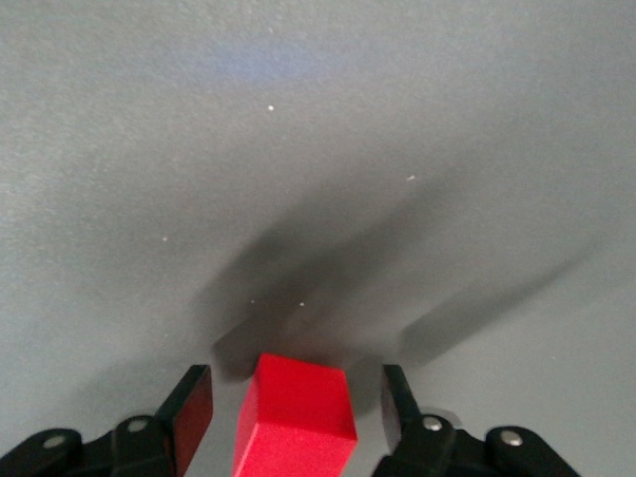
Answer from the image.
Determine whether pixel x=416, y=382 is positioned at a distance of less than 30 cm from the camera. yes
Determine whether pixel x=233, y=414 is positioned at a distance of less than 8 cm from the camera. no
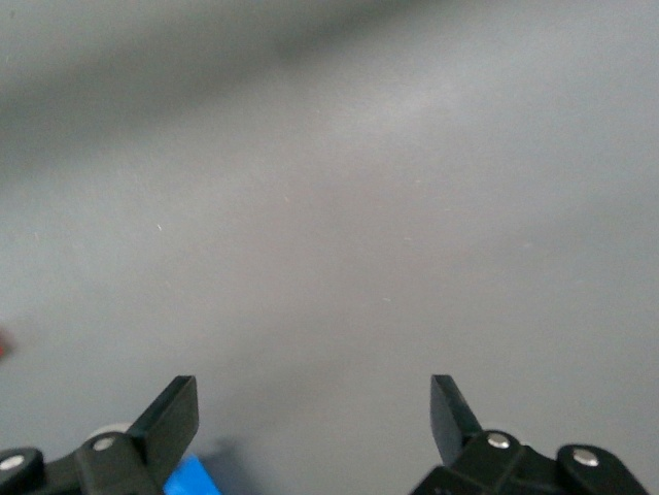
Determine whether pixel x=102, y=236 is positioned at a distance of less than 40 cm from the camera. no
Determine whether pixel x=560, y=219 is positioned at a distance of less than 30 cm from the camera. no
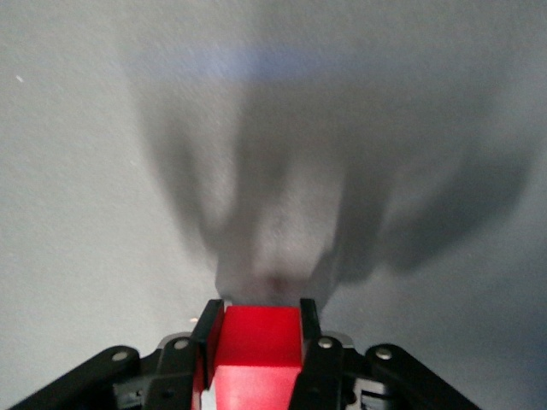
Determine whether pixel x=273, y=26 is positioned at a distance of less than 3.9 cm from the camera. no
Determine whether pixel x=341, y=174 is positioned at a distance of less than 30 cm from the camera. yes
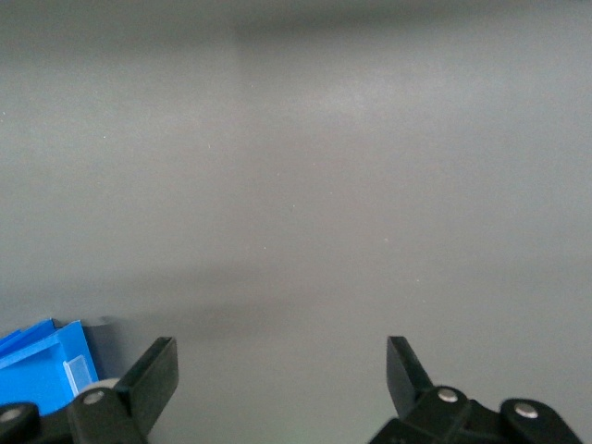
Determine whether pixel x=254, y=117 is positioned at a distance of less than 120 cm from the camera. yes
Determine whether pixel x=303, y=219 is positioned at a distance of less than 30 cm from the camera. no
